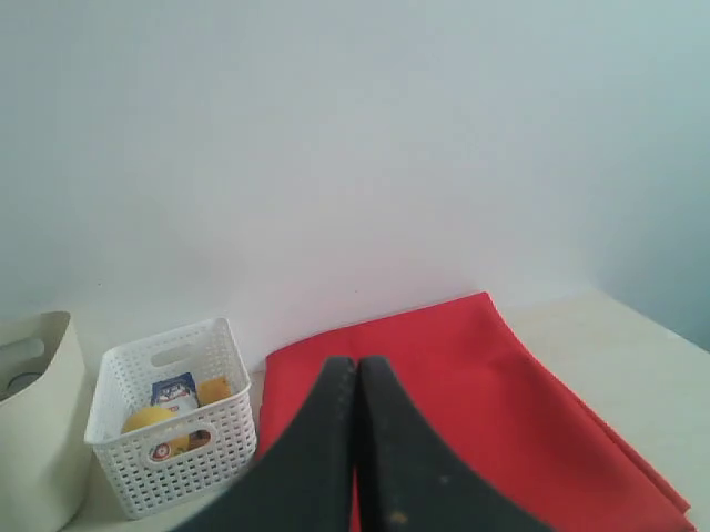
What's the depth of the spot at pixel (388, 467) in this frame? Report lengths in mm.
approximately 76 millimetres
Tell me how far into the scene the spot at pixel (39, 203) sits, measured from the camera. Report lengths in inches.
approximately 24.1 inches
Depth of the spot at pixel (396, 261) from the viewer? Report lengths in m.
approximately 0.706 metres
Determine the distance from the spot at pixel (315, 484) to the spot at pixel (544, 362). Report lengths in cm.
approximately 59.2 centimetres
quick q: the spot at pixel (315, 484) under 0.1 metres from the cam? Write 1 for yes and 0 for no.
1
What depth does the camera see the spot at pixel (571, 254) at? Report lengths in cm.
approximately 74.2 centimetres
